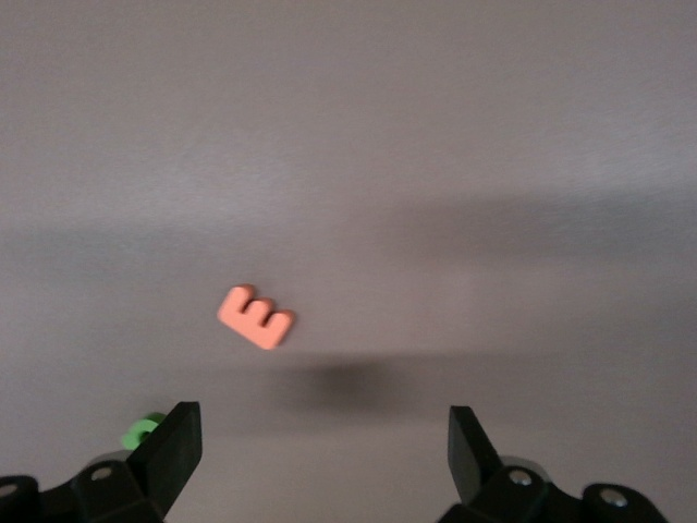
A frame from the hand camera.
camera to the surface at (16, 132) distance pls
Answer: It's 215 millimeters away.
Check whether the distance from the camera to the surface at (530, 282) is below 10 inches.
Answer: Yep.
